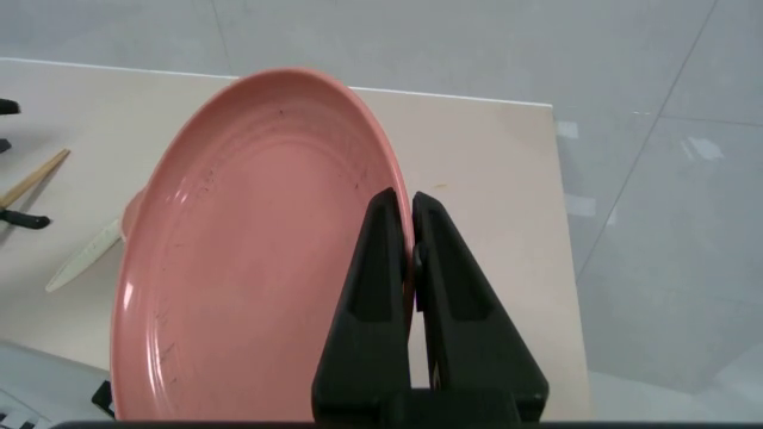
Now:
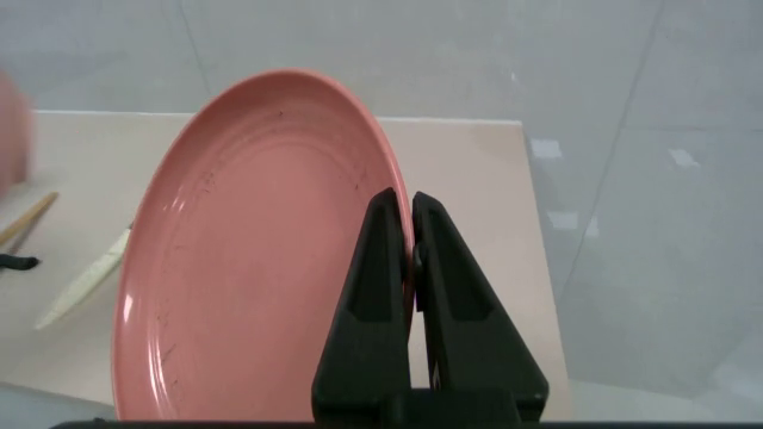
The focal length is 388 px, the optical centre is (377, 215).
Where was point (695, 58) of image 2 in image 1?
[750, 43]
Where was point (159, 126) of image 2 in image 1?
[172, 87]
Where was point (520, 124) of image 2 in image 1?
[550, 107]
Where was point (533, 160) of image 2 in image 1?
[560, 143]
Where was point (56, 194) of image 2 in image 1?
[68, 152]
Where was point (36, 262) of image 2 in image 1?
[47, 222]
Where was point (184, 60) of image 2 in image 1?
[200, 18]
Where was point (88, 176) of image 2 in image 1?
[100, 136]
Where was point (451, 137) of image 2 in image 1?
[475, 115]
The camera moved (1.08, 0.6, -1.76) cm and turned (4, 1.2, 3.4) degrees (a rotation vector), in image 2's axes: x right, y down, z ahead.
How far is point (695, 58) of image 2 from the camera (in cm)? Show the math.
Same point in image 1: (750, 43)
Lens distortion: too large to triangulate
Depth ≈ 54.7 cm
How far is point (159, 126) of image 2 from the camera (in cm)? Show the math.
Same point in image 1: (172, 87)
Lens distortion: small
Without the rotation = (172, 87) rotated by (-4, -1.2, -3.4) degrees = (159, 128)
Disparity in y = 128 - 126 = 2 px, too small to triangulate
Depth ≈ 81.3 cm
